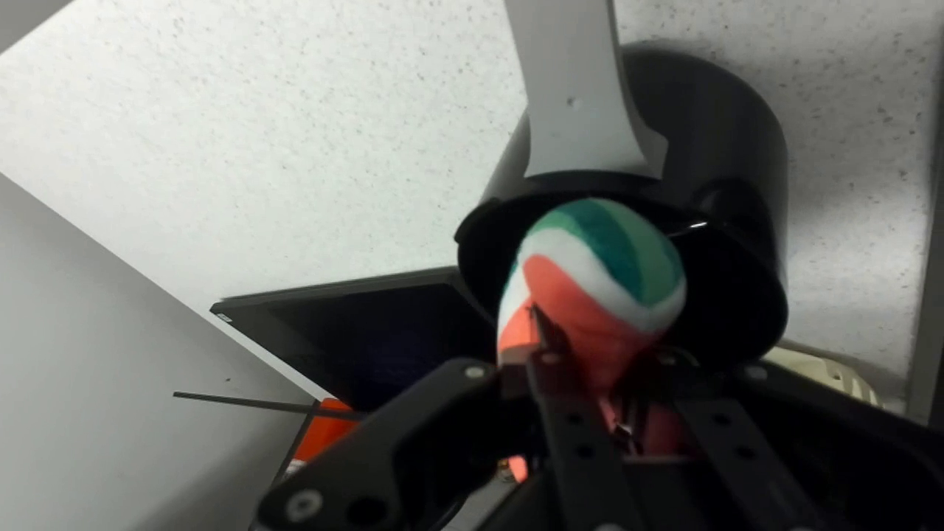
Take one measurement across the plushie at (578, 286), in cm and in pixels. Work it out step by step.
Physical size ≈ 4.3 cm
Edge pixels: (515, 258), (669, 328)
Size in the image = √((669 - 515)² + (328 - 258)²) = 169 px
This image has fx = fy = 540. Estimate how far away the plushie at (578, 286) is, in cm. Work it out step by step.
Depth = focal length · physical size / size in the image = 540 · 4.3 / 169 = 13.7 cm
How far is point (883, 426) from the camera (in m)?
0.101
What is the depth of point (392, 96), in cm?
26.2
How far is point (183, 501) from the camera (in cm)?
72.6
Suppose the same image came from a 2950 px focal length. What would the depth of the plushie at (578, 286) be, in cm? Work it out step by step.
Depth = focal length · physical size / size in the image = 2950 · 4.3 / 169 = 75.1 cm
